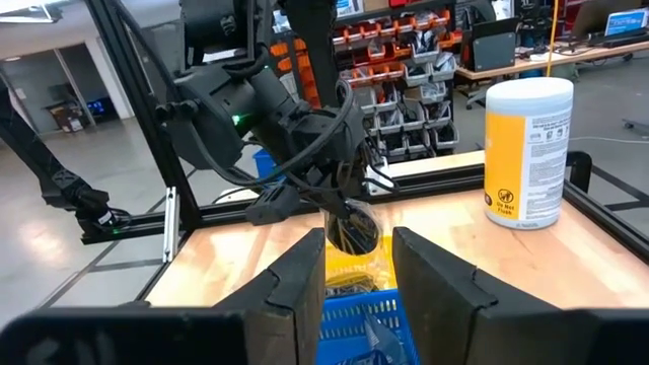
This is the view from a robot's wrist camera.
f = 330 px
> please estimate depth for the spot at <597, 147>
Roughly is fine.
95in from the camera.
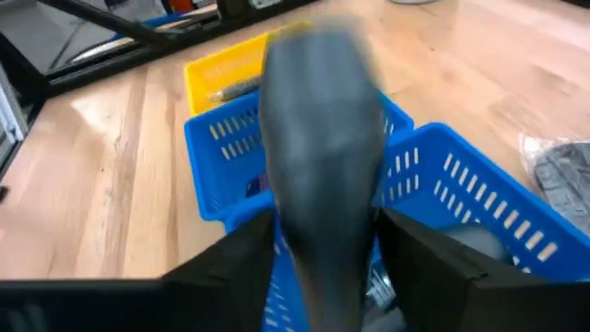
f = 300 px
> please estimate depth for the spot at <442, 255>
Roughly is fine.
3in from the camera.
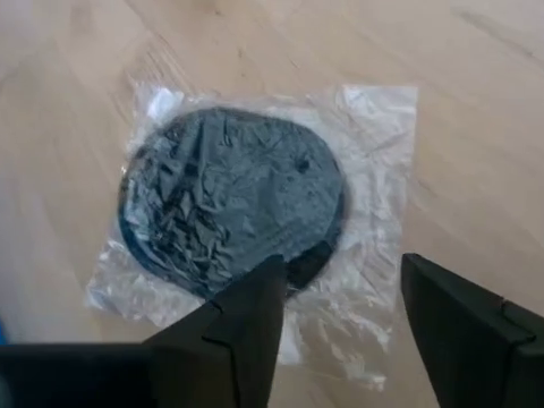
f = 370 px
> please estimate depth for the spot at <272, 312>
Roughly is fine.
3in from the camera.
